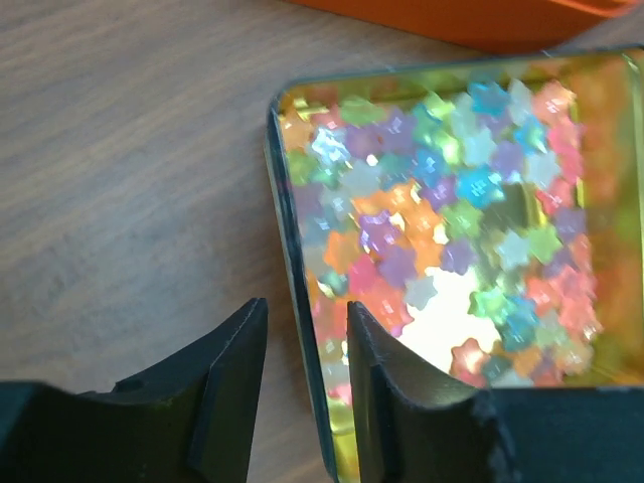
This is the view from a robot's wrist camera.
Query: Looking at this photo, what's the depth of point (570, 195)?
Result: 21.3 cm
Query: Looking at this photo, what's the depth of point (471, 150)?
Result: 19.9 cm
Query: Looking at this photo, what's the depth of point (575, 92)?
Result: 20.3 cm
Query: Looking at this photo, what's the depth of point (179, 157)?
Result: 18.6 cm
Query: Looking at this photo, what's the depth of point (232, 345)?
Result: 9.6 cm
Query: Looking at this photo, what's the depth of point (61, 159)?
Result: 17.7 cm
